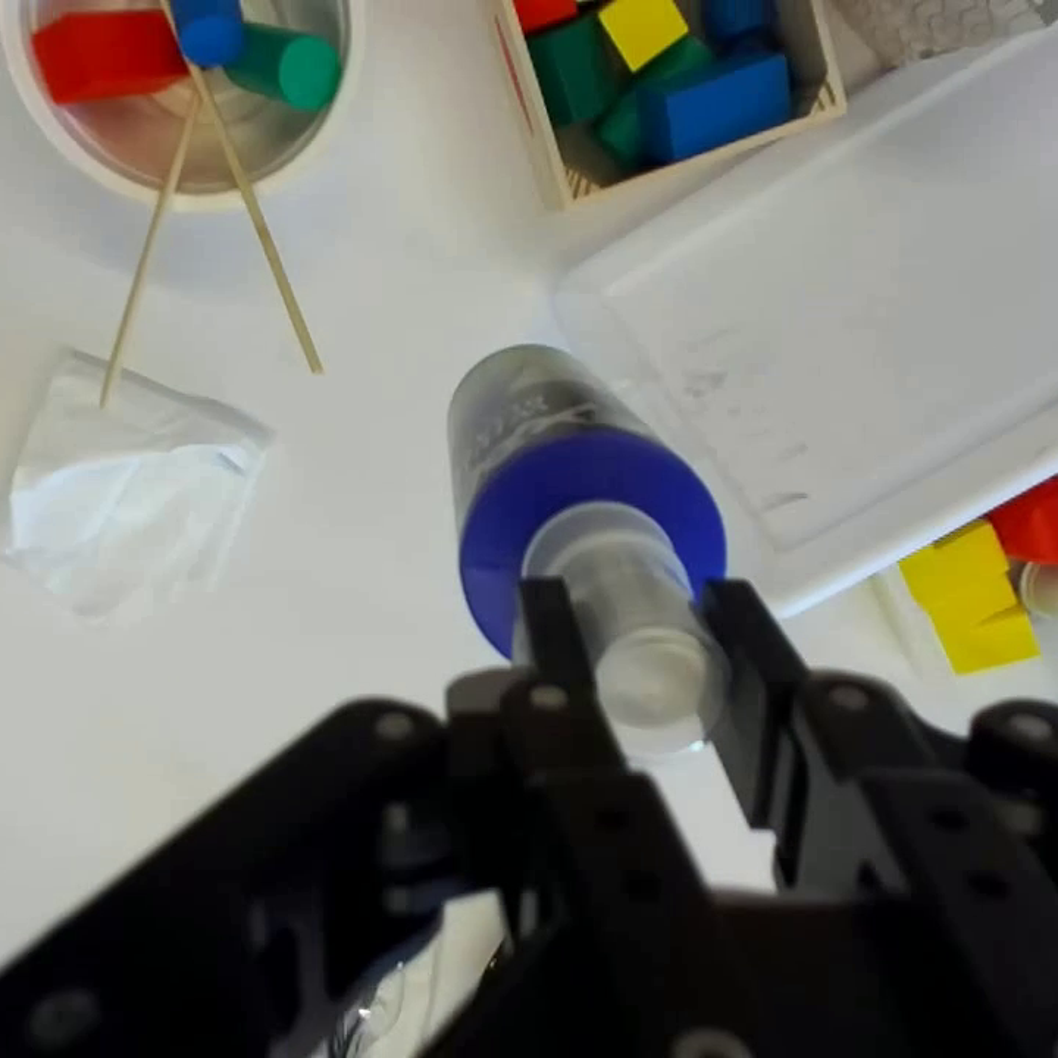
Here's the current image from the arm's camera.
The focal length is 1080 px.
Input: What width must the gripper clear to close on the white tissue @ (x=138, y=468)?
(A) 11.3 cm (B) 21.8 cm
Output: A
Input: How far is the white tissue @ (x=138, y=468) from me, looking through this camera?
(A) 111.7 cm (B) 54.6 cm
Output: B
